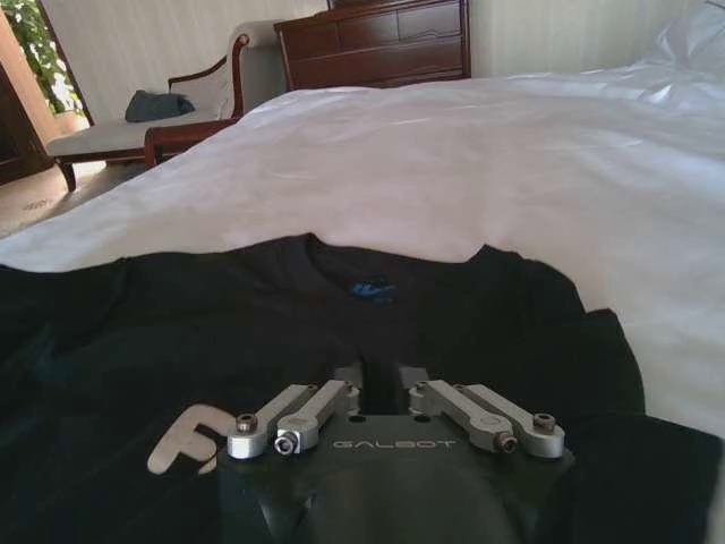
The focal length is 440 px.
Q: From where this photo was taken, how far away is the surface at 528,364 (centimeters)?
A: about 26.2 cm
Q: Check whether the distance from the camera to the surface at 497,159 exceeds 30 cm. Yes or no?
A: yes
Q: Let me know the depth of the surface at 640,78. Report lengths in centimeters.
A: about 92.6 cm
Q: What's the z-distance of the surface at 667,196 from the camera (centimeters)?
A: about 41.9 cm
